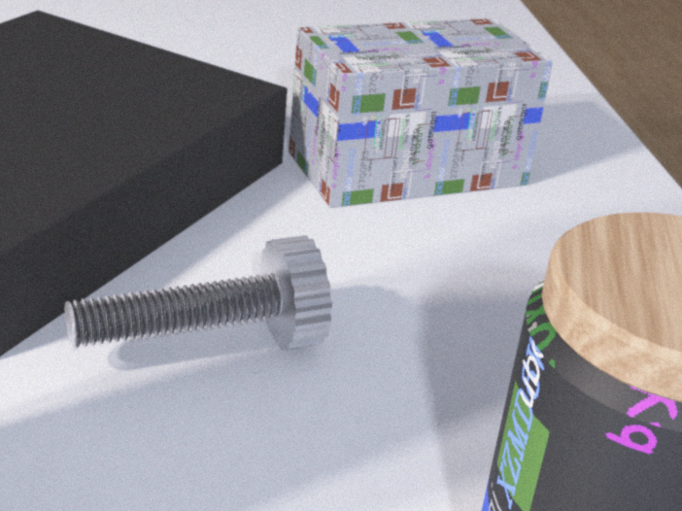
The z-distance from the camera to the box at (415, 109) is 0.562m.
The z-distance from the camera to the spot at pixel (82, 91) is 0.559m.
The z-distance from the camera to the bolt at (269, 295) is 0.449m.
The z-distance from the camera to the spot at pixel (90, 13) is 0.794m.
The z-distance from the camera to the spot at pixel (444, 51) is 0.575m.
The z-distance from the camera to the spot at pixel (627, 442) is 0.276m.
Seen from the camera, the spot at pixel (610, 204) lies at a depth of 0.610m.
